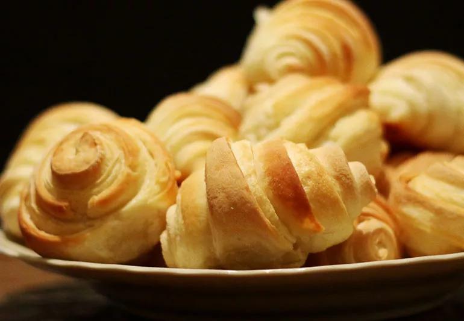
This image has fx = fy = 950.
The overall length of the golden brown crescent roll at (264,206) works out to 85 millimetres.
